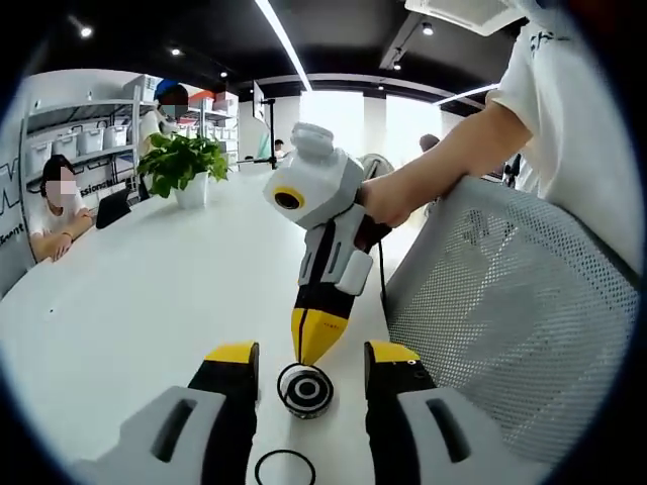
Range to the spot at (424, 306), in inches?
It's roughly 8.1 in from the lens.
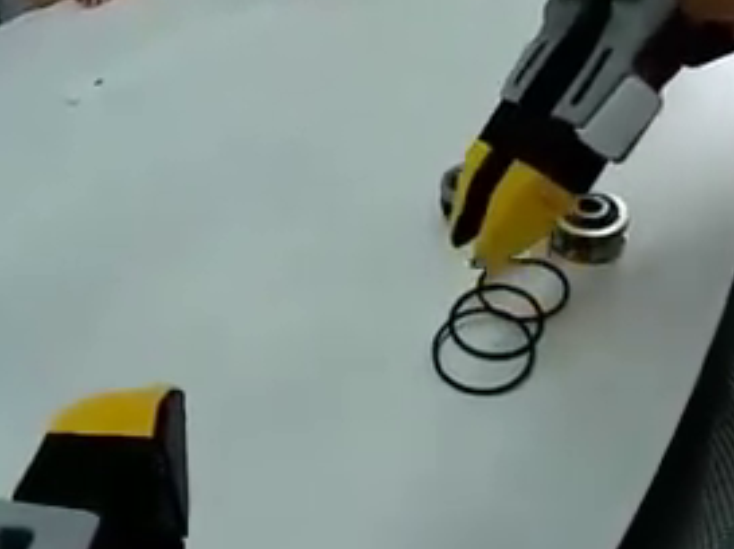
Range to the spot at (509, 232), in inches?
It's roughly 8.7 in from the lens.
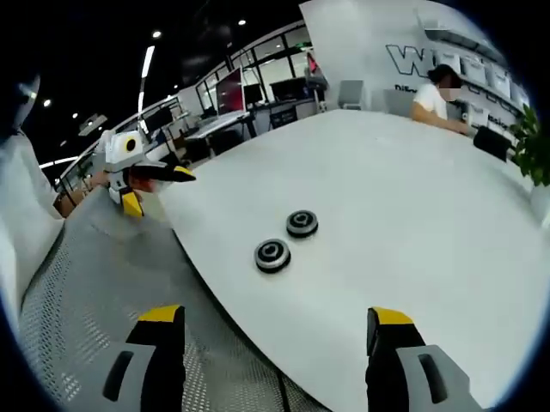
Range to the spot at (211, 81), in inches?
It's roughly 151.8 in from the lens.
